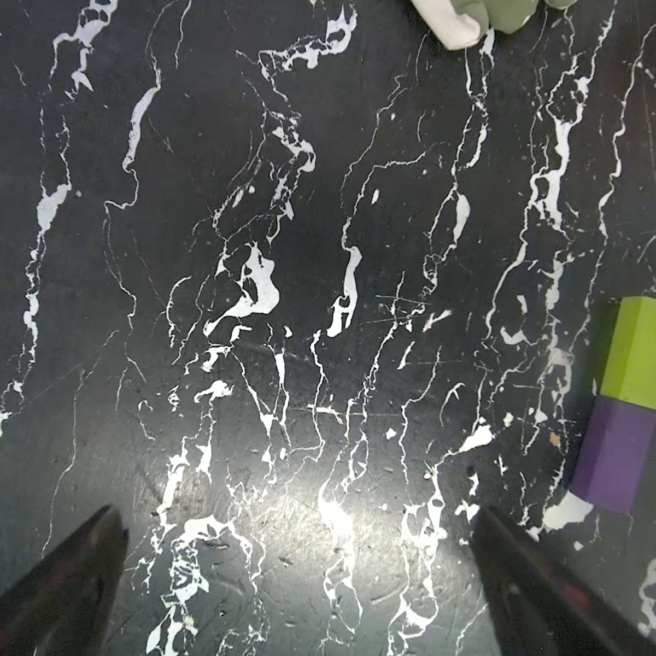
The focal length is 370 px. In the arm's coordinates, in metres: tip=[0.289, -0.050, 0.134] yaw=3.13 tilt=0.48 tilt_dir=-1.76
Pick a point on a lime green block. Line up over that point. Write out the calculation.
Lime green block: pixel (642, 359)
Where the gripper would land: (287, 411)
Error right in the image: about 0.211 m
Error up in the image: about 0.029 m
Image right, in the arm's axes = (cos(yaw), sin(yaw)) = (cos(3.13), sin(3.13)) = (-1.000, 0.012)
Image up, in the arm's axes = (-sin(yaw), cos(yaw)) = (-0.012, -1.000)
Move = error right * image right + error up * image up = 0.211 * (-1.000, 0.012) + 0.029 * (-0.012, -1.000) = (-0.211, -0.026) m
New position = tip + move = (0.289, -0.050) + (-0.211, -0.026) = (0.078, -0.076) m
Distance to move = sqrt((-0.211)^2 + (-0.026)^2) = 0.213 m
Lined up before the move (within 0.02 m)? 0.213 >= 0.02, so no
